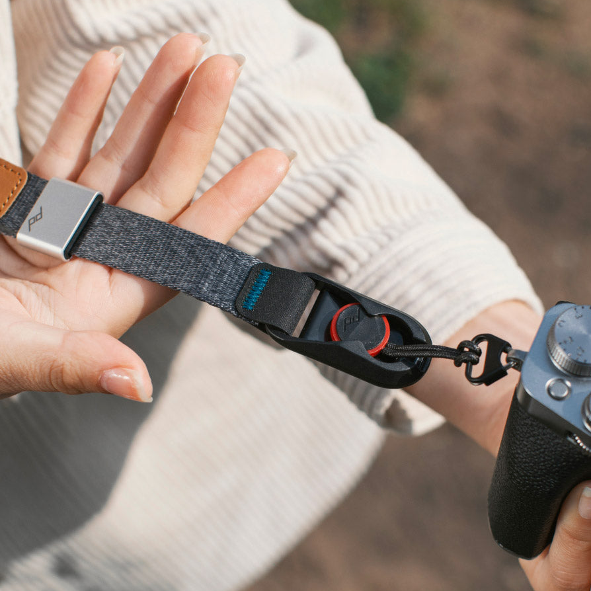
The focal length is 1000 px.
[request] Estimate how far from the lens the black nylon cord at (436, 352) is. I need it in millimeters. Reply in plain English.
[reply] The camera is separated from the black nylon cord at (436, 352) by 288 mm.
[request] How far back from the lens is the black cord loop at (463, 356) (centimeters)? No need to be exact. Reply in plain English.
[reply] In this image, the depth of the black cord loop at (463, 356) is roughly 29 cm.
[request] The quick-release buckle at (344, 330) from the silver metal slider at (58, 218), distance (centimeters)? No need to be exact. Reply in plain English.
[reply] The distance separating the quick-release buckle at (344, 330) and the silver metal slider at (58, 218) is roughly 10 cm.
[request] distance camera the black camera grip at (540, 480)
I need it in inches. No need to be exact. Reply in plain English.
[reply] The depth of the black camera grip at (540, 480) is 11 in.
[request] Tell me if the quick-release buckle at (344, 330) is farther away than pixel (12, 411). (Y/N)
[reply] N
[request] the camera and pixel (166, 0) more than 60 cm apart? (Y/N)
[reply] N
